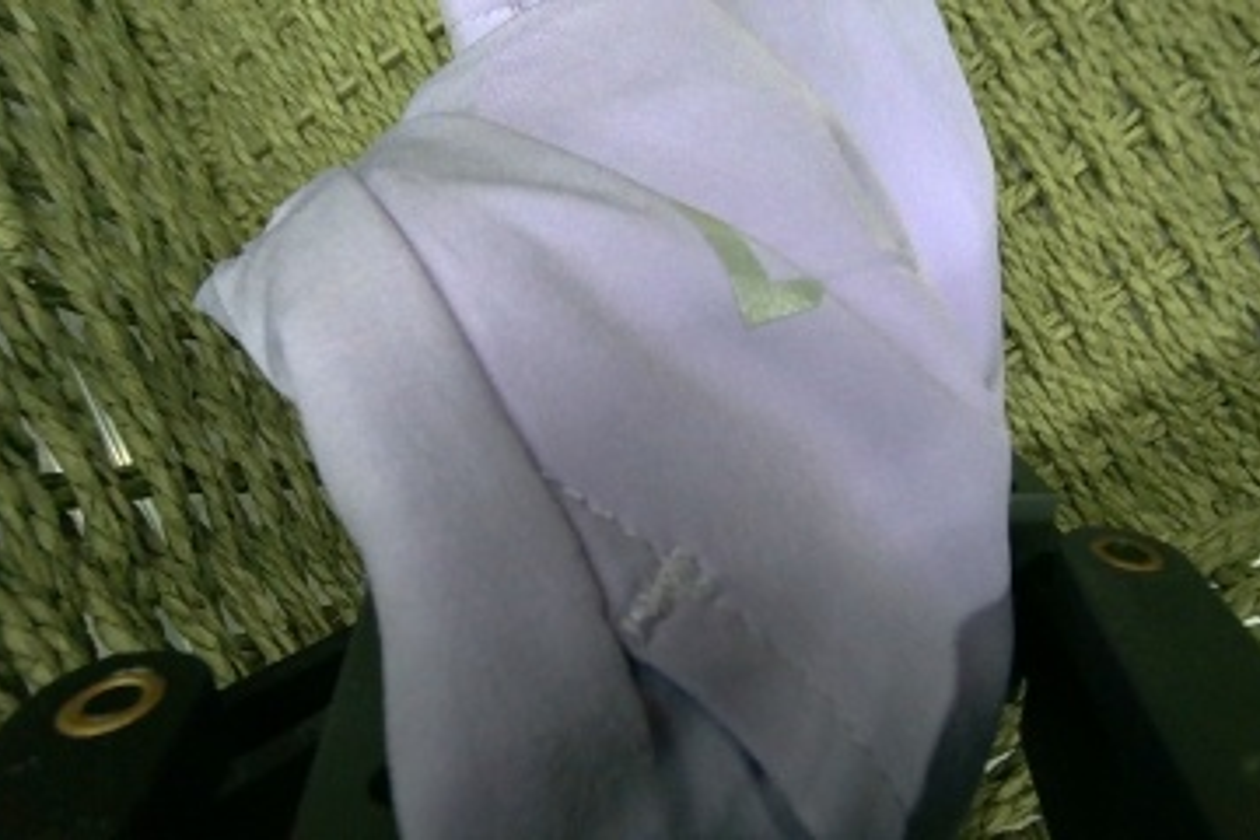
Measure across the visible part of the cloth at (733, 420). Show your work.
Physical span ≈ 6.9 cm
Opposite edges: (302, 420), (1002, 420)
Apparent span = 1002 - 302 = 700 px
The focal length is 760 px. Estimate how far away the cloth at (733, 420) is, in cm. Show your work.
Depth = focal length * physical span / apparent span = 760 * 6.9 / 700 = 7.5 cm
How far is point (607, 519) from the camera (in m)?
0.065
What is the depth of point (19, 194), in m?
0.119
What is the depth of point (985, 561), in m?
0.076
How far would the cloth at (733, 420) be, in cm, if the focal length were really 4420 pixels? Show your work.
Depth = focal length * physical span / apparent span = 4420 * 6.9 / 700 = 43.6 cm
